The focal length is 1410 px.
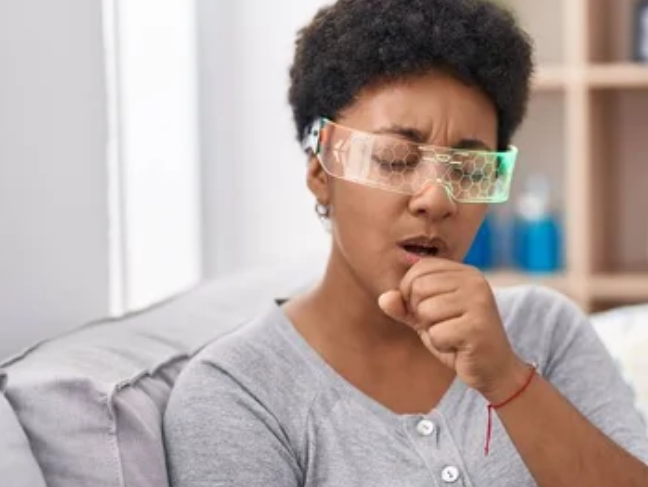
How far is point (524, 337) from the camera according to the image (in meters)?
1.66

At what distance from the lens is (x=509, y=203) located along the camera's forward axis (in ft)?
11.9

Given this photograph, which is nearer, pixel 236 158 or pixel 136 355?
pixel 136 355

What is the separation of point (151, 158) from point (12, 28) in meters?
0.94

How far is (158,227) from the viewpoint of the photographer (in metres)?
2.74

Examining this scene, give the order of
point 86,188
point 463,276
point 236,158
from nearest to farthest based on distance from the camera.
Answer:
point 463,276 < point 86,188 < point 236,158

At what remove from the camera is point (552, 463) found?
1436 mm

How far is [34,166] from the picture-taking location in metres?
1.83

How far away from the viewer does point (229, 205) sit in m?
3.15

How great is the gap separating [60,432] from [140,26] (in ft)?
4.95

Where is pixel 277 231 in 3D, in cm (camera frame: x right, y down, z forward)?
(-10, -3, 320)

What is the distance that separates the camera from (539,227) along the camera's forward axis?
331cm

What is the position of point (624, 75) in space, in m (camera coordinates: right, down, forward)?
(0.68, -0.38, 3.17)

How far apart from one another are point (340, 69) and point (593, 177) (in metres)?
1.84

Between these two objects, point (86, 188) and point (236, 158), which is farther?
point (236, 158)

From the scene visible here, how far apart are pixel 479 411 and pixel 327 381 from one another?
0.18m

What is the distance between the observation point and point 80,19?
1.98 metres

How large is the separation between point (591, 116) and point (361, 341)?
1794 mm

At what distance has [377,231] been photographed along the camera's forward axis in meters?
1.52

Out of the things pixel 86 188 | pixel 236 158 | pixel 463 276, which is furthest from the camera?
pixel 236 158

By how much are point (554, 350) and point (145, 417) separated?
51 centimetres

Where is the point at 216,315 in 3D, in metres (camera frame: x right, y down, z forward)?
(-0.14, 0.09, 1.85)

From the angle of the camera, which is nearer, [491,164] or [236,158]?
[491,164]
